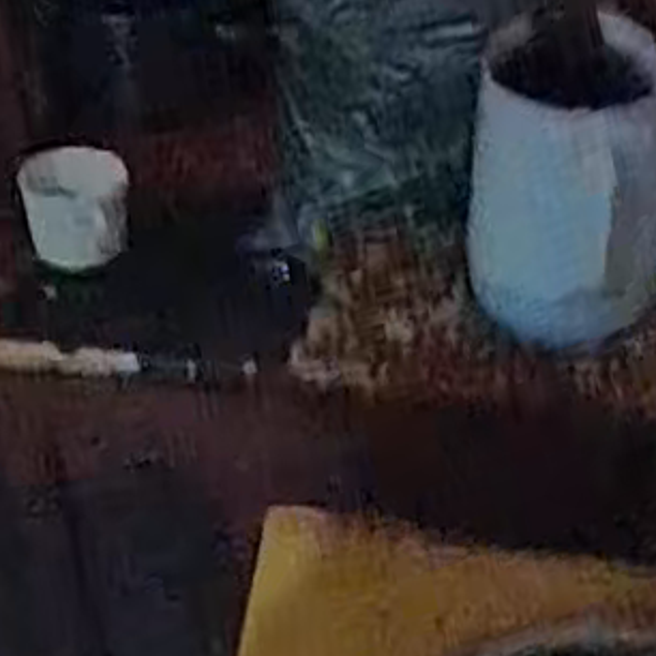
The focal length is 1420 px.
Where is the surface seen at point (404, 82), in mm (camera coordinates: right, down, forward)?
(55, -176, 1012)

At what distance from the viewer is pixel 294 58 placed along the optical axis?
1.01 meters

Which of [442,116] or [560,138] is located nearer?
[560,138]

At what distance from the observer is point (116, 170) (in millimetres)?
1078

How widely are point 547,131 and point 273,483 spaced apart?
374 millimetres

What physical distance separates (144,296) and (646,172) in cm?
46.1

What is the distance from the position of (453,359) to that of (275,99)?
0.758ft

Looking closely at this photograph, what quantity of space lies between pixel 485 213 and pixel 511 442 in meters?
0.19

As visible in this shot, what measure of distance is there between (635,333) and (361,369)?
0.20 metres

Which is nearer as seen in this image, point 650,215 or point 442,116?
point 650,215

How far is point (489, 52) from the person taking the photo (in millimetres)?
960

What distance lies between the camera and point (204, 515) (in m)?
1.12

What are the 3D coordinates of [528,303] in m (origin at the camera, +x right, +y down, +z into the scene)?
(0.140, -0.017, 0.979)

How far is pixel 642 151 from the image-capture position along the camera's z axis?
890 millimetres

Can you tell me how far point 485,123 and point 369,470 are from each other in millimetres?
296

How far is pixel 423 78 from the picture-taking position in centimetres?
100.8

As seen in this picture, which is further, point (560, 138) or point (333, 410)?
point (333, 410)

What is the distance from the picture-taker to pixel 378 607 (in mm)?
994

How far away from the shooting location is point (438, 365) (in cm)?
102.0

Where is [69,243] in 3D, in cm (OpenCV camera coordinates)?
(-19.5, -6.5, 110.0)

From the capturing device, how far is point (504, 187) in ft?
3.03
